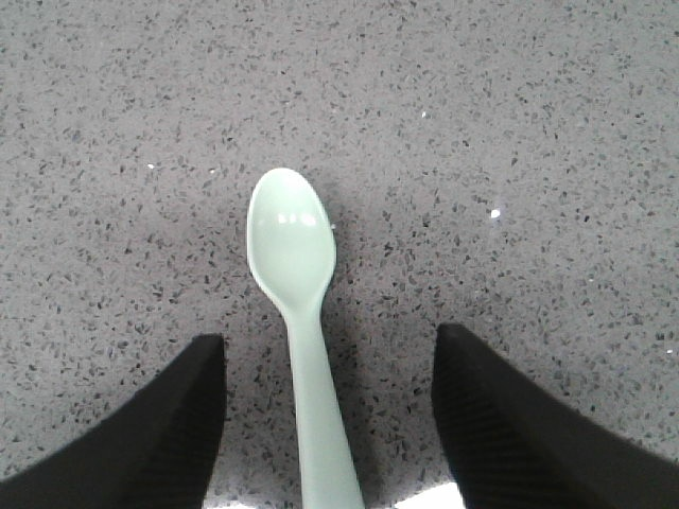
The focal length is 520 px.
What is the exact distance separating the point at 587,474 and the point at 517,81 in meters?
0.187

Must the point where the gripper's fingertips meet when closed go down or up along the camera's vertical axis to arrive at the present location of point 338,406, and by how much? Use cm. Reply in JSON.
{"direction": "down", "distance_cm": 3.1}

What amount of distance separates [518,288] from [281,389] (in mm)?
94

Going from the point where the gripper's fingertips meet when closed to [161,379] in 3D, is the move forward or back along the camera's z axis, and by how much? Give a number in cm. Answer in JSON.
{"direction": "back", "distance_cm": 2.8}

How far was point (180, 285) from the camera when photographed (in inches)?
7.70

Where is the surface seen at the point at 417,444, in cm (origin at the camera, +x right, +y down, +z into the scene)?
(3.1, 7.3, 18.0)

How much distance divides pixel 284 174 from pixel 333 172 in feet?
0.070

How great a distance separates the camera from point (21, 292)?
7.68 inches

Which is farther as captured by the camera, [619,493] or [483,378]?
[483,378]

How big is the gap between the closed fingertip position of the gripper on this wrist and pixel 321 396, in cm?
6.0

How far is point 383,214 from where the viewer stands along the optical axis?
0.667 ft

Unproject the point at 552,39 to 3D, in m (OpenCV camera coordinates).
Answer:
(0.097, -0.082, 0.226)

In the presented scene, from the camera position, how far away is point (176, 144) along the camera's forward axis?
21.1cm

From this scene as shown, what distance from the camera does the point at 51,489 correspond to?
6.2cm

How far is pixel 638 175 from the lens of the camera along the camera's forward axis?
209 mm

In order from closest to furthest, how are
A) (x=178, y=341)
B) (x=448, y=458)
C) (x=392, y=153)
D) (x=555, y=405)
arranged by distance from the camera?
(x=555, y=405) < (x=448, y=458) < (x=178, y=341) < (x=392, y=153)

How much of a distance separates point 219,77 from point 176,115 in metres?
0.024

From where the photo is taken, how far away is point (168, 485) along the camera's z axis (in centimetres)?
7.9

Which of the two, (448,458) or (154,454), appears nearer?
(154,454)

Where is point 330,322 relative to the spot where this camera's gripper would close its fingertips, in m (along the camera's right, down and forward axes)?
(0.001, 0.004, 0.072)

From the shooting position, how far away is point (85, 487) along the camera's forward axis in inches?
2.47

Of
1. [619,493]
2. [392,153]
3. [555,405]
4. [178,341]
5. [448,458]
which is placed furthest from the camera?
[392,153]

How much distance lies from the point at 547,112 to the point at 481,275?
76mm

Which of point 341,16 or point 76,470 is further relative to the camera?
point 341,16

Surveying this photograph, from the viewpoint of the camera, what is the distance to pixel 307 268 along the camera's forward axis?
0.190m

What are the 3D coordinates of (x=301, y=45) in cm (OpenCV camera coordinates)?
(-1.1, -8.0, 22.5)

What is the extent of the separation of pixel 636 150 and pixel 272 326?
161 mm
